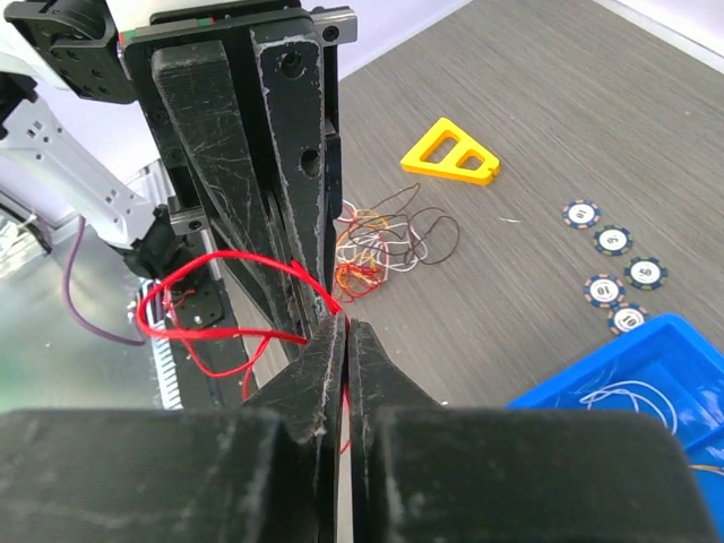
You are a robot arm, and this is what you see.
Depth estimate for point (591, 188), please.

Seen from the camera, point (591, 188) lies at a depth of 59.6cm.

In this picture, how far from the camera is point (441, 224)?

From the viewpoint of this photo, point (441, 224) is 63.9cm away.

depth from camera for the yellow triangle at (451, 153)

Along the camera's viewing axis, the yellow triangle at (451, 153) is 67.2cm out.

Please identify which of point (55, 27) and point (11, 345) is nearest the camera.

Measured from the camera, the closer of point (55, 27) and point (11, 345) is point (55, 27).

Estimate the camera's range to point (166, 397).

Point (166, 397) is at a depth of 63.7cm.

